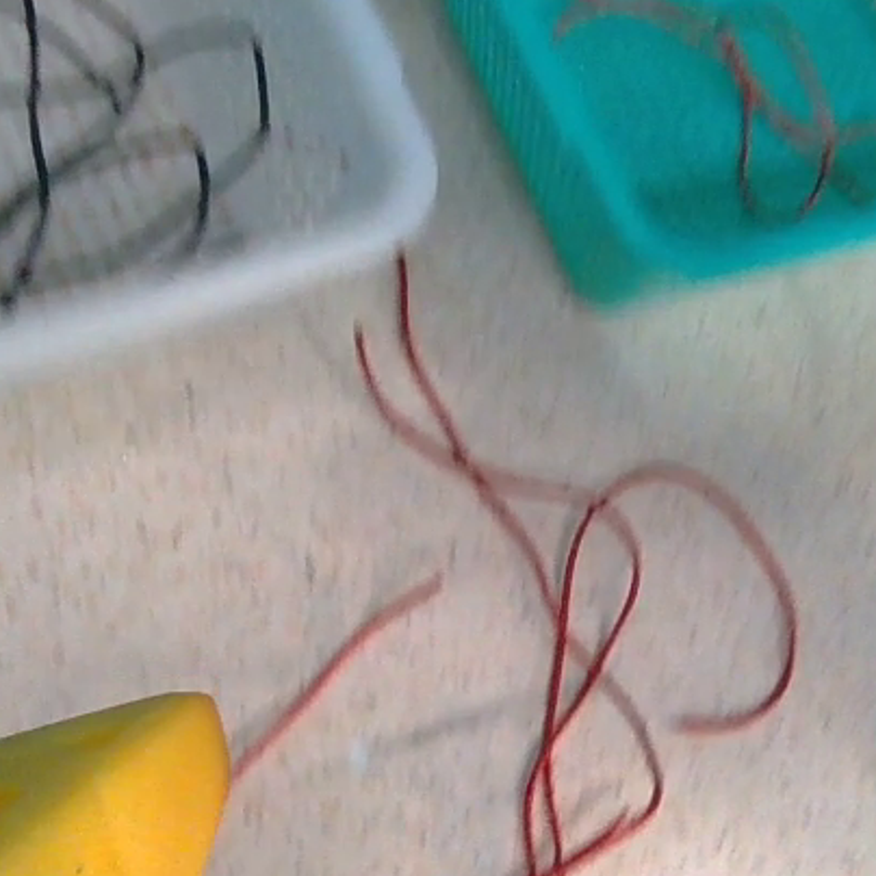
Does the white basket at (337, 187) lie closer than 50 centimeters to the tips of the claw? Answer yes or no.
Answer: Yes.
